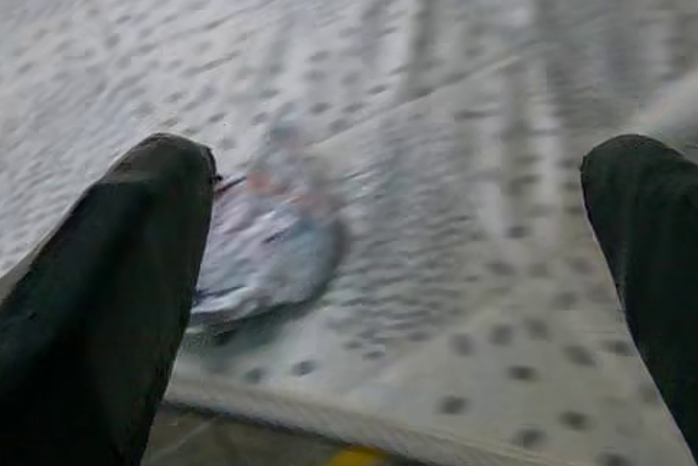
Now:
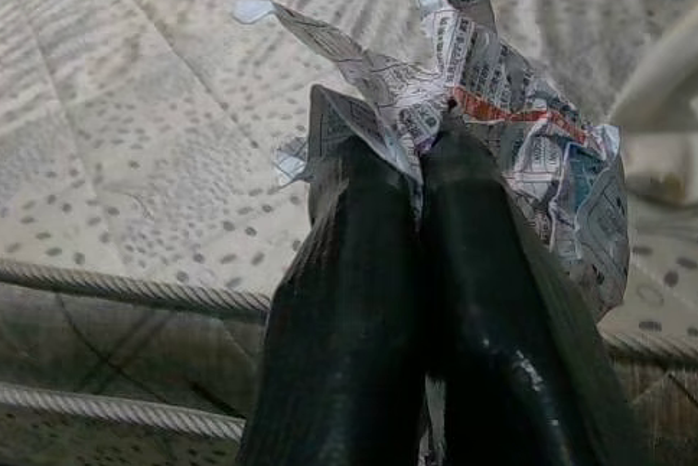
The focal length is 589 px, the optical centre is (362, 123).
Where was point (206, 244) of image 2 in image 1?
hidden
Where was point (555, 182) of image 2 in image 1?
moved
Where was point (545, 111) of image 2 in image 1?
moved
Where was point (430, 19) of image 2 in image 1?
moved
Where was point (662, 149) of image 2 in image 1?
hidden
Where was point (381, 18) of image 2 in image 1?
out of view
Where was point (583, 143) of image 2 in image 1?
moved
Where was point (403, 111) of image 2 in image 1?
moved
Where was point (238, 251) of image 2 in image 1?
hidden
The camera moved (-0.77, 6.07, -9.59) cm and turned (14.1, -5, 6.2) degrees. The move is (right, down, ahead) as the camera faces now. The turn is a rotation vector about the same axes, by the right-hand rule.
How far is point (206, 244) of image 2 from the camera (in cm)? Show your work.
Match in image 1: hidden, so can't triangulate
Estimated depth ~ 31.6 cm
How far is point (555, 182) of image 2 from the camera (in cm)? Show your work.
Match in image 1: it moved, so can't triangulate
Estimated depth ~ 11.9 cm
